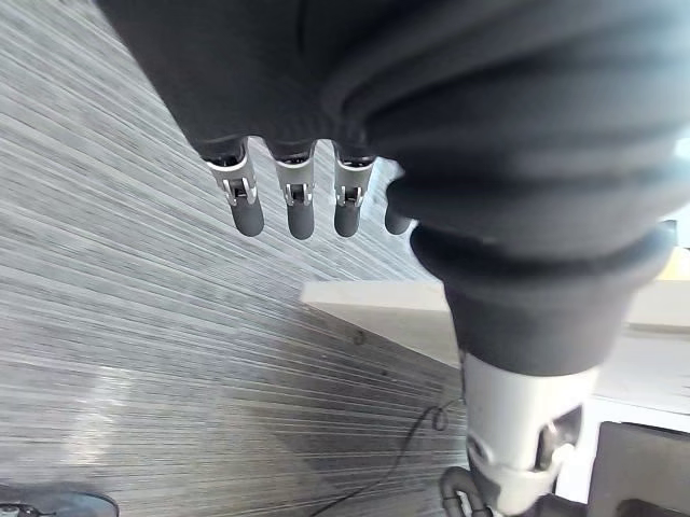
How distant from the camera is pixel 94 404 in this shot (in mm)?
452

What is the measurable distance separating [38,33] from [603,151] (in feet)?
2.145

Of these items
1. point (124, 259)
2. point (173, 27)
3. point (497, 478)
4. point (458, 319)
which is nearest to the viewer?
point (173, 27)

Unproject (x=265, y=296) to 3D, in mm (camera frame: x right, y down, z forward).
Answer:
(-173, 64, 648)

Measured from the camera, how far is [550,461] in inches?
3.91

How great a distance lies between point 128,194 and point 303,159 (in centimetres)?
47.6

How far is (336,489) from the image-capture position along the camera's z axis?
2.544 ft

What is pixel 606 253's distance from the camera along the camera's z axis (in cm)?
5.9

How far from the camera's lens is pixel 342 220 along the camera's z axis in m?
0.183

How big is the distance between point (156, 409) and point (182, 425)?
5.3 centimetres

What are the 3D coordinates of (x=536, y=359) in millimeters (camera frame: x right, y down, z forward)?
(42, 22, 76)

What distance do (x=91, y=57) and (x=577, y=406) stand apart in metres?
0.663

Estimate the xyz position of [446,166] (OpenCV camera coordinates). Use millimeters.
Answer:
(17, -18, 61)

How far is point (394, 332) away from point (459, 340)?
29.38 inches

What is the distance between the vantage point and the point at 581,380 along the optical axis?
0.264 ft

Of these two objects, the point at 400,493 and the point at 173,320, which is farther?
the point at 400,493

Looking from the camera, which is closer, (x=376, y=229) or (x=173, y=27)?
(x=173, y=27)

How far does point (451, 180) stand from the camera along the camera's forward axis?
0.062 meters

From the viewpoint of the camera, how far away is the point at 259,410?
633 mm

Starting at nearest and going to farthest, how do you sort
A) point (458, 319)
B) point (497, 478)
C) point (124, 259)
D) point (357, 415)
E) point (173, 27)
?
point (173, 27), point (458, 319), point (497, 478), point (124, 259), point (357, 415)

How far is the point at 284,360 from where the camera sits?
677mm

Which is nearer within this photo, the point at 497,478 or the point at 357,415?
the point at 497,478

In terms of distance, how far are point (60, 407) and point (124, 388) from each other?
0.238ft
